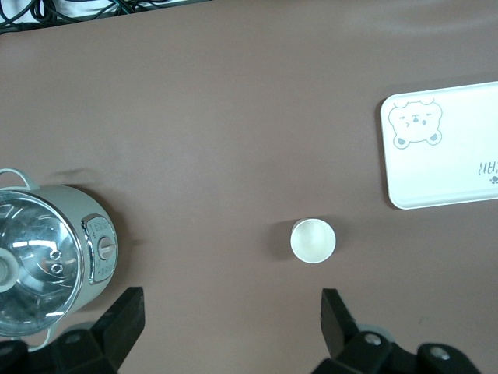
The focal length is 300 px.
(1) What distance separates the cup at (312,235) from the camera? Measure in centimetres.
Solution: Approximately 55 centimetres.
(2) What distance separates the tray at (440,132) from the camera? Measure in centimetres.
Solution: Approximately 58 centimetres.
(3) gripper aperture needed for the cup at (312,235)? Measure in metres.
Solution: Approximately 0.08 metres.
